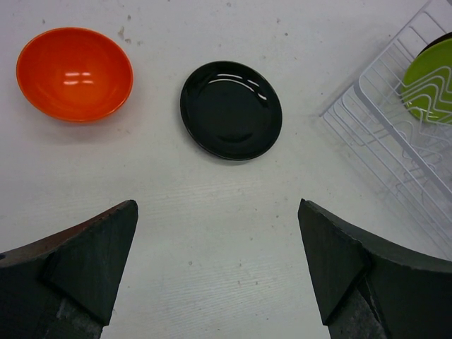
Can you see the orange bowl?
yes
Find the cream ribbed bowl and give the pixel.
not in view
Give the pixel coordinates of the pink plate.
not in this picture
